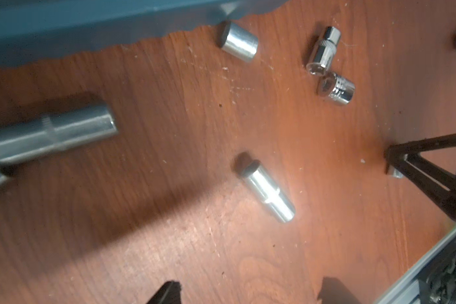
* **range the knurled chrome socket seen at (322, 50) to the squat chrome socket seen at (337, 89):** 2.8 cm
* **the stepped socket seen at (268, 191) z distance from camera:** 15.3 cm
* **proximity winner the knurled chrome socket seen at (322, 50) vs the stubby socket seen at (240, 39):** The stubby socket
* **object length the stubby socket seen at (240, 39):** 2.3 cm
